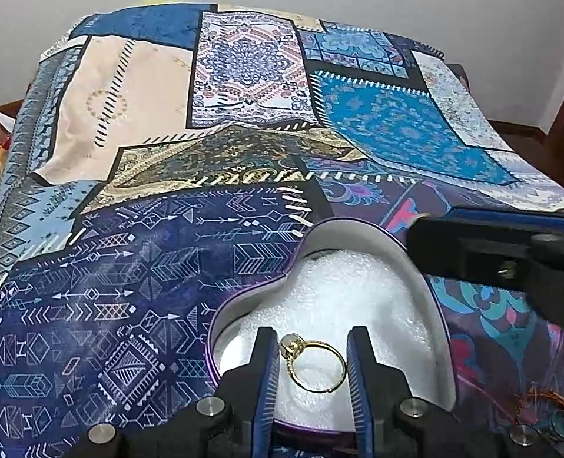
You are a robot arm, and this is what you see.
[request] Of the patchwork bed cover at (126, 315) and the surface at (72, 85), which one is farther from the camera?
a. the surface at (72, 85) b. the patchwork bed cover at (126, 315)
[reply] a. the surface at (72, 85)
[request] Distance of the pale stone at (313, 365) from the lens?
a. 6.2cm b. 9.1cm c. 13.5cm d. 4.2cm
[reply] c. 13.5cm
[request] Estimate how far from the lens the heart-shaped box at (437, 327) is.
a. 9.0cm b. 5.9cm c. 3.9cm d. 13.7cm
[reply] d. 13.7cm
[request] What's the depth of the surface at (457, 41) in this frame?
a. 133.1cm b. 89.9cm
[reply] a. 133.1cm
